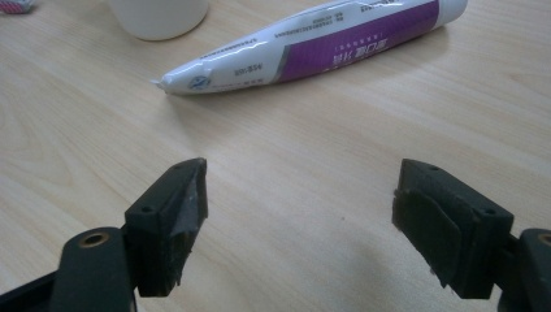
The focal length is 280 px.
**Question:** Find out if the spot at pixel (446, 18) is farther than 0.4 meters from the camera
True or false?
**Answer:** False.

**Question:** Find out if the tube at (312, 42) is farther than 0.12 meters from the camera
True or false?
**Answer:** True.

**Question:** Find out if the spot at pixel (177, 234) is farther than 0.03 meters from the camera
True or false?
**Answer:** True.

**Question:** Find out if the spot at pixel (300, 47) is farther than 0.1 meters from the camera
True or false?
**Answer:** True.

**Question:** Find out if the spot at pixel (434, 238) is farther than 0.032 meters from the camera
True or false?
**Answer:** True.

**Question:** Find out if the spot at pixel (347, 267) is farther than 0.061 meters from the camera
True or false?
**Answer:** True.

